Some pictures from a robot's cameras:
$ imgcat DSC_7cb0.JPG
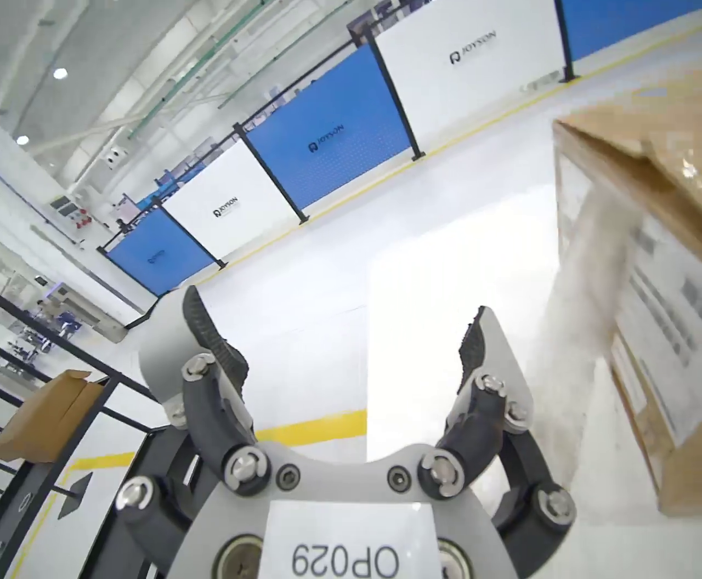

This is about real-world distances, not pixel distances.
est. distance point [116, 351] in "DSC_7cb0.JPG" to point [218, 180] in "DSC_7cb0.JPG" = 2.6 meters
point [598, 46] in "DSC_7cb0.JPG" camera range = 2.0 meters
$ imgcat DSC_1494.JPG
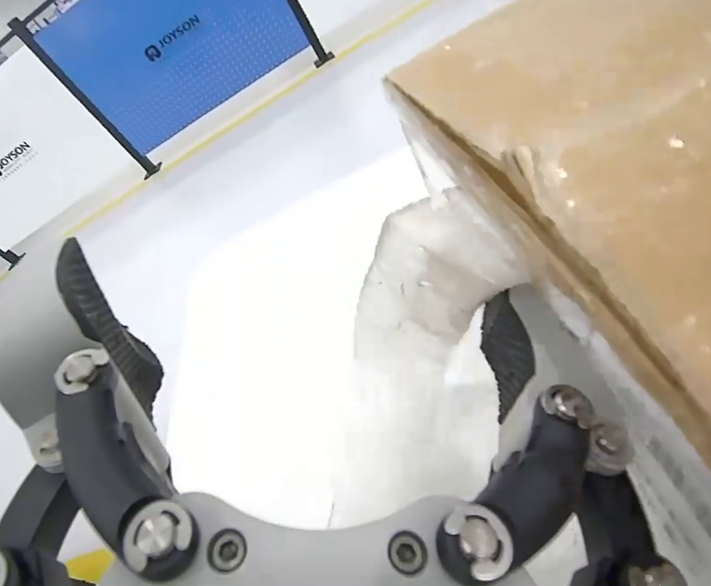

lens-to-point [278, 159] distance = 2.1 meters
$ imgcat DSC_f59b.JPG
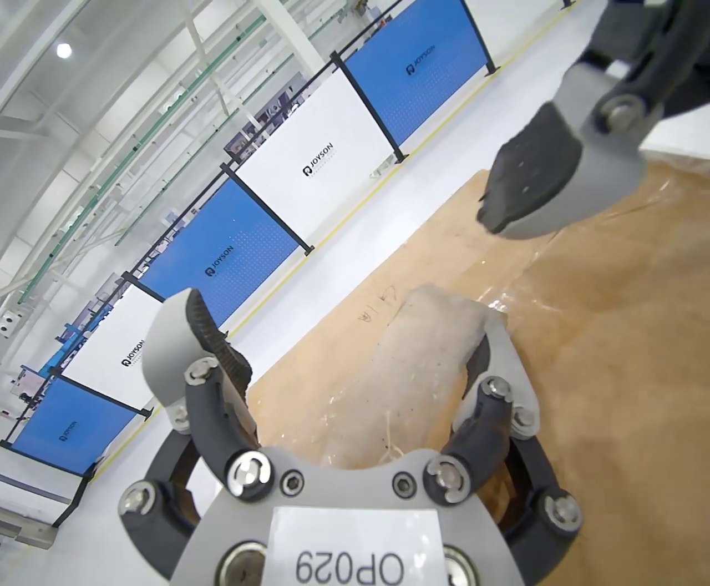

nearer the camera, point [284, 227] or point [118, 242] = Point [284, 227]
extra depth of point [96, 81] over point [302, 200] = 2.6 meters
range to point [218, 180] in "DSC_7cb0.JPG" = 2.9 meters
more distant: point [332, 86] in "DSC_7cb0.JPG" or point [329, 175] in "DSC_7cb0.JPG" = Point [329, 175] in "DSC_7cb0.JPG"
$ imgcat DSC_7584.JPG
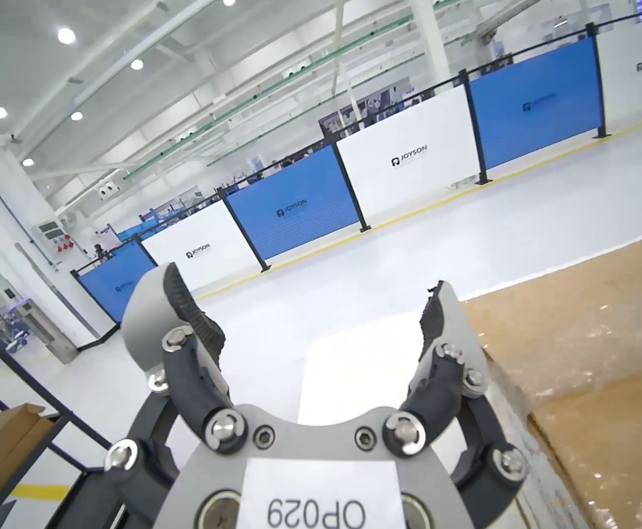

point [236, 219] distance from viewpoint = 3.1 meters
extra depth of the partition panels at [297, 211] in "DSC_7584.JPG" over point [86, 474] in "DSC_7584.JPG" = 2.2 meters
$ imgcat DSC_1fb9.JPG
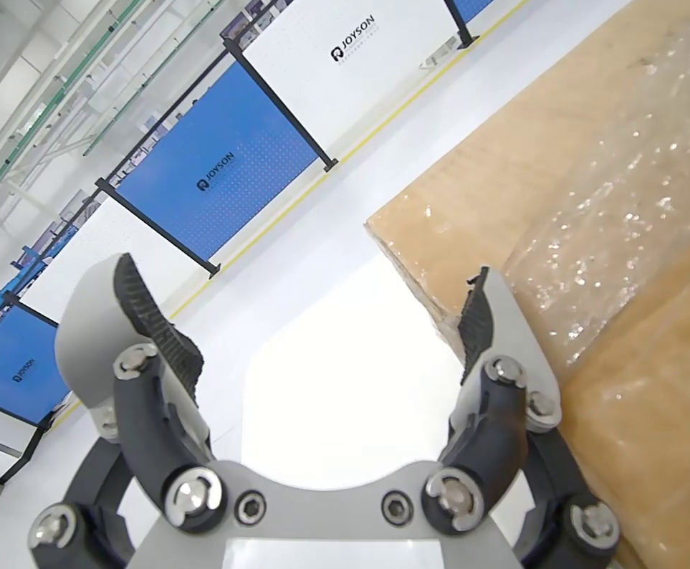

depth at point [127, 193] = 2.6 meters
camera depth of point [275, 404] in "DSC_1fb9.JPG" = 0.4 meters
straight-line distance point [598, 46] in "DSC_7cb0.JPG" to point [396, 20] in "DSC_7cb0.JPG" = 1.8 meters
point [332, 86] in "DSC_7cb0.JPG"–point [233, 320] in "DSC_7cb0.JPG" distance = 2.3 meters
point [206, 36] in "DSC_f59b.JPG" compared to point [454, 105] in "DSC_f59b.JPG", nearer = Point [454, 105] in "DSC_f59b.JPG"
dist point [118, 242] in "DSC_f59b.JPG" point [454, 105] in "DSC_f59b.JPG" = 8.0 meters
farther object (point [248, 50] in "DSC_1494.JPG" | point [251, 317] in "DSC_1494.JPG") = Point [248, 50] in "DSC_1494.JPG"
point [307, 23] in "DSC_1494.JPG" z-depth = 2.5 meters
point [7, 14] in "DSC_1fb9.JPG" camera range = 5.1 meters
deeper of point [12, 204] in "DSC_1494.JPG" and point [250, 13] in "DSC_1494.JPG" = Point [12, 204] in "DSC_1494.JPG"
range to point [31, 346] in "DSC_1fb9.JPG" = 3.1 meters
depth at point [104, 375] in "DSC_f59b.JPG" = 2.9 meters
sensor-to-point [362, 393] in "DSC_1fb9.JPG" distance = 0.3 meters
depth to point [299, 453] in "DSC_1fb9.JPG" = 0.3 meters
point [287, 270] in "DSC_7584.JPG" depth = 3.0 meters
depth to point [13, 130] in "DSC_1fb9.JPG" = 5.7 meters
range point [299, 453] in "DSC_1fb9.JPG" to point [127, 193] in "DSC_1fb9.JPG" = 3.0 meters
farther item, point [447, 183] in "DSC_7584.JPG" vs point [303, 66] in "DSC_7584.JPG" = Point [303, 66] in "DSC_7584.JPG"
